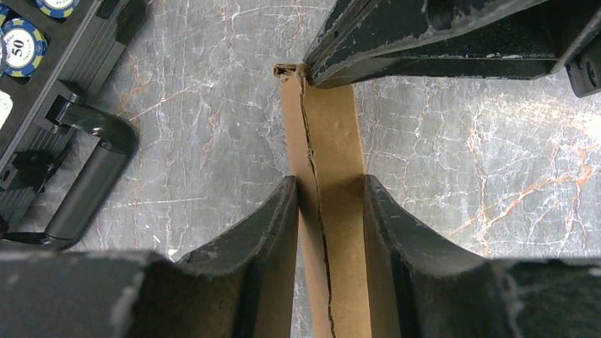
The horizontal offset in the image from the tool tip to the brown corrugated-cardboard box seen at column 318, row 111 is 0.5 centimetres to the left.
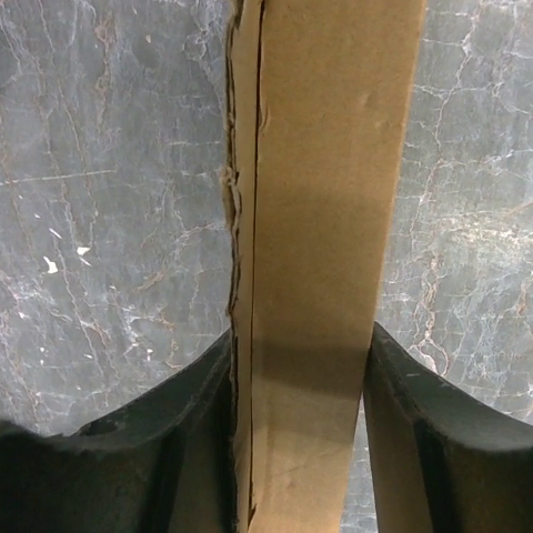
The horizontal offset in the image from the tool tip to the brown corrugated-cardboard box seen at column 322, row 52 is 0.4 centimetres to the right.
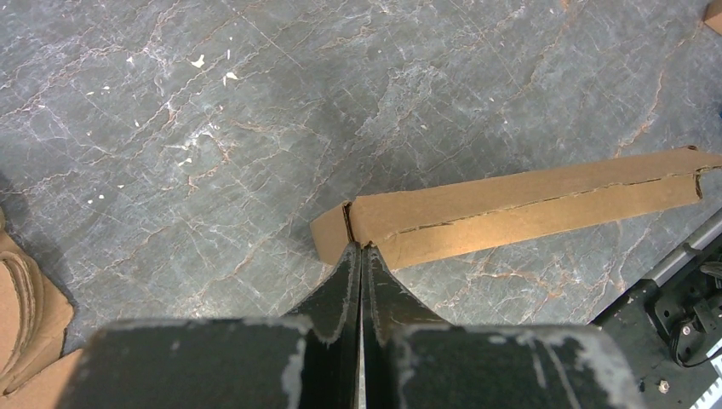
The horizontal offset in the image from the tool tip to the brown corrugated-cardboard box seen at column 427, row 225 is 2.6 centimetres to the right.
